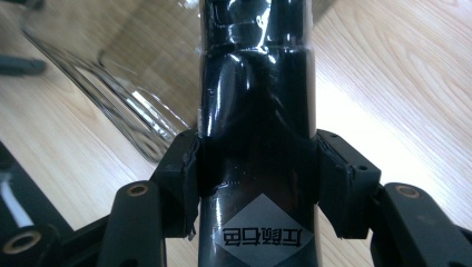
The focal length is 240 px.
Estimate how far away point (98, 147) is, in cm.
24.5
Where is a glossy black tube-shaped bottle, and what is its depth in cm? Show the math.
Pixel: (257, 186)
Endpoints: (199, 132), (308, 132)
Size in pixels = 308 − 199 = 109 px
Physical size ≈ 3.9 cm
Depth = focal length × physical size / size in pixels = 240 × 3.9 / 109 = 8.6 cm
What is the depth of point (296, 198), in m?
0.08
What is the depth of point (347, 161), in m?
0.08
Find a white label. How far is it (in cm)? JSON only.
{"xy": [263, 236], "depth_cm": 8.1}
